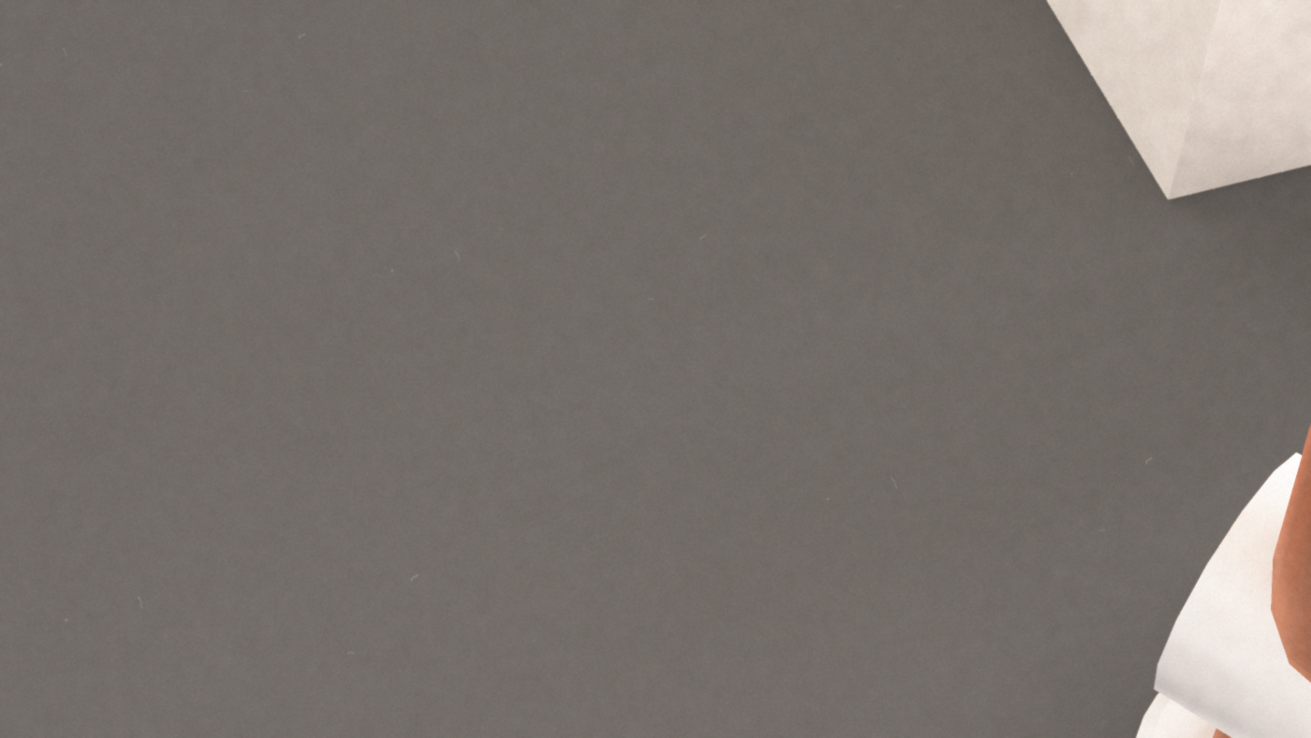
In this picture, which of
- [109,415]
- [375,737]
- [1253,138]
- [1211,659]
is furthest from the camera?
[1253,138]

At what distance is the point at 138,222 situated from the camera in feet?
2.974

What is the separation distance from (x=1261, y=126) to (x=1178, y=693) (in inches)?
10.46

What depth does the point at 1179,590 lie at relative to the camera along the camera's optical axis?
0.835m

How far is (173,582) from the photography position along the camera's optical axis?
0.823 m

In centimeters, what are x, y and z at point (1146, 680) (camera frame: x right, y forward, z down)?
(13.7, 81.6, 8.7)

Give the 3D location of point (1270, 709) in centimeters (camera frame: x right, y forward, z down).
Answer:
(14.6, 69.0, 8.1)

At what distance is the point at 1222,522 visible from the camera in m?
0.851

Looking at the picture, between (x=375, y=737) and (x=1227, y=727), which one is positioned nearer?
(x=1227, y=727)

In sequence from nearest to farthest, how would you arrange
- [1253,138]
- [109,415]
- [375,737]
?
[375,737] → [109,415] → [1253,138]

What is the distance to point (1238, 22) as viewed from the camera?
2.860ft

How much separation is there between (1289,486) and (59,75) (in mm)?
441

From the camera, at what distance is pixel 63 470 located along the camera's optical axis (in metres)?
0.846

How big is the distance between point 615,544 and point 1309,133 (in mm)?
269

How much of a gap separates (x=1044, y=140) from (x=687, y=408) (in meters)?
0.163

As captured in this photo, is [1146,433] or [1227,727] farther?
[1146,433]

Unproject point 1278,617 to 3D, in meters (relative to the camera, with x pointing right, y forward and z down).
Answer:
(0.145, 0.681, 0.058)

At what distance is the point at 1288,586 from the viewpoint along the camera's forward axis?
26.26 inches

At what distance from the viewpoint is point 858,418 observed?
34.24 inches

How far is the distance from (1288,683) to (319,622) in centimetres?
27.7

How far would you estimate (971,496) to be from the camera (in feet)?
2.799

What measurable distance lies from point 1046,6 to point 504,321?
9.02 inches
